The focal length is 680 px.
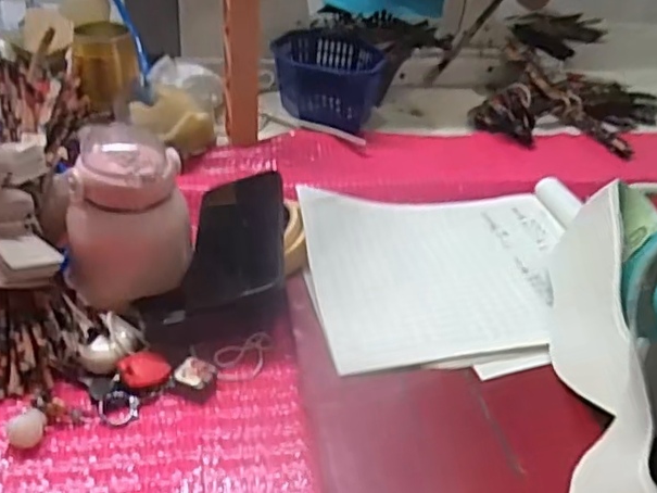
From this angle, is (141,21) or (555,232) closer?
(555,232)

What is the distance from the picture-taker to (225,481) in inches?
17.02

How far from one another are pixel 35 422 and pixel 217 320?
0.491 feet

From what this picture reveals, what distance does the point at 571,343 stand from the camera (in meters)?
0.505

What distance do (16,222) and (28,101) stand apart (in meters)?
0.138

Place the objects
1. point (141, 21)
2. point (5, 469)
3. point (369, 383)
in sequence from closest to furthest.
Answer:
point (5, 469)
point (369, 383)
point (141, 21)

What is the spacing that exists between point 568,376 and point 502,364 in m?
0.047

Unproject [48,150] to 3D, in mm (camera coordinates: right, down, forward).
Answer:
(-245, -84, 600)

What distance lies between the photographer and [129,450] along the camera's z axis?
0.446 m

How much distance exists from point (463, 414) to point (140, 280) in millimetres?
259

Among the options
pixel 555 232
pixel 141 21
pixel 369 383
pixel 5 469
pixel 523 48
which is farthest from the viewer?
pixel 523 48

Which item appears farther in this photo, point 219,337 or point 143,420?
point 219,337

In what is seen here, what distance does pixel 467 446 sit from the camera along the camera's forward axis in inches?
17.83

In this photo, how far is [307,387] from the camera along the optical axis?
481 millimetres

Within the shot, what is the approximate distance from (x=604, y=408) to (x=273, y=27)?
0.585 m

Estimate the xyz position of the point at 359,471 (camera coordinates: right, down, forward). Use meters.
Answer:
(0.020, 0.141, 0.425)

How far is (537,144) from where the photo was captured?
30.72 inches

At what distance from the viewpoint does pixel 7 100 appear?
58.7 cm

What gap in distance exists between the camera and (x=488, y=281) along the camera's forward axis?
0.576m

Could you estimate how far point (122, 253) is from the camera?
0.513 metres

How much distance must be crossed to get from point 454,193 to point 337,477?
0.353 m

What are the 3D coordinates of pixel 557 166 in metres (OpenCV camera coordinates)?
(0.249, -0.087, 0.737)

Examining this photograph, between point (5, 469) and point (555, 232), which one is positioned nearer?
point (5, 469)
